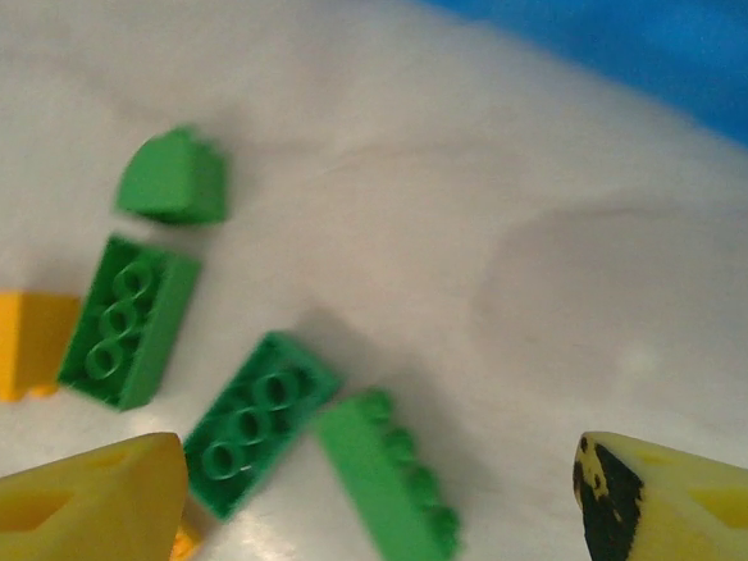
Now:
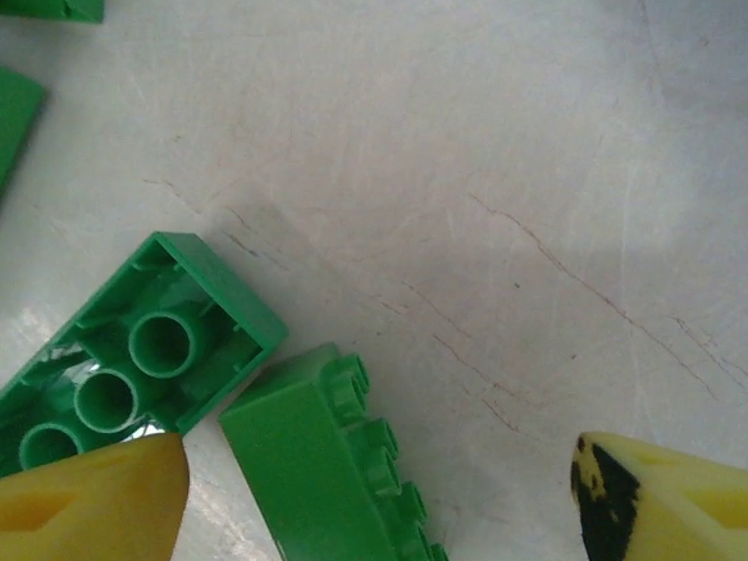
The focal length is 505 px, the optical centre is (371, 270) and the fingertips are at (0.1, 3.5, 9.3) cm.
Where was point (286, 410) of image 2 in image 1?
[343, 418]
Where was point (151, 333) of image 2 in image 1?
[267, 387]
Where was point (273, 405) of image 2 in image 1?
[339, 420]
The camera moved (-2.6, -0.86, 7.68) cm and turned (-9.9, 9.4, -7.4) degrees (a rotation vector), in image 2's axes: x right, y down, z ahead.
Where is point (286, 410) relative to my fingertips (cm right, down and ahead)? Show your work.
Match in image 1: (343, 418)
Lens distortion: small
Without the rotation = (343, 418) rotated by (9.9, -9.4, 7.4) degrees = (248, 319)
Parallax in y = 319 - 410 = -91 px
Pixels from centre = 319 - 270 = 49 px
Depth = (focal length × move down - pixels from centre × move ahead) / parallax = (505 × (-0.86) - 49 × 7.68) / (-91) = (-434.3 - 376.32) / (-91) = -810.62 / (-91) = 8.9 cm
Right of the camera = (x - centre x) × depth / focal length = (286 - 371) × 8.9 / 505 = -1.5 cm
Down from the camera = (y - centre y) × depth / focal length = (410 - 270) × 8.9 / 505 = 2.5 cm
Offset = (right, down, depth) - fingertips = (-1.5, 2.5, 8.9) - (0.1, 3.5, 9.3) = (-1.6, -1.0, -0.4) cm
Between the fingers? maybe
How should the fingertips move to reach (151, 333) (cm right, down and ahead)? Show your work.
Match in image 1: (267, 387)
Lens distortion: small
Without the rotation = (267, 387) rotated by (9.9, -9.4, 7.4) degrees = (171, 281)
Parallax in y = 281 - 333 = -52 px
Pixels from centre = 281 - 270 = 11 px
Depth = (focal length × move down - pixels from centre × move ahead) / parallax = (505 × (-0.86) - 11 × 7.68) / (-52) = (-434.3 - 84.48) / (-52) = -518.78 / (-52) = 10.0 cm
Right of the camera = (x - centre x) × depth / focal length = (151 - 371) × 10.0 / 505 = -4.4 cm
Down from the camera = (y - centre y) × depth / focal length = (333 - 270) × 10.0 / 505 = 1.2 cm
Offset = (right, down, depth) - fingertips = (-4.4, 1.2, 10.0) - (0.1, 3.5, 9.3) = (-4.5, -2.3, 0.7) cm
Between the fingers? no
